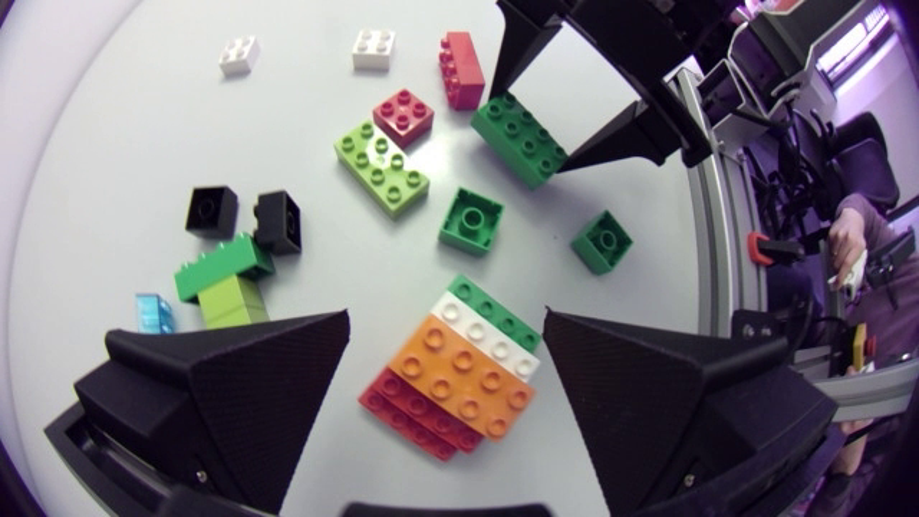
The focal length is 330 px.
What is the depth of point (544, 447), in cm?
17.6
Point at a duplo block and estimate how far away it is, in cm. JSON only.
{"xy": [506, 124], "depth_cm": 19.5}
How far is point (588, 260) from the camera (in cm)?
20.9
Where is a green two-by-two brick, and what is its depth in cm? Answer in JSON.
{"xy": [480, 303], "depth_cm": 17.7}
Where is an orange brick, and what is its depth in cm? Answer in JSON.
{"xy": [451, 372], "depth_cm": 13.3}
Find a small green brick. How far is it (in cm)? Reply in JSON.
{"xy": [371, 157], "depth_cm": 20.1}
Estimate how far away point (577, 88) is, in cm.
27.0
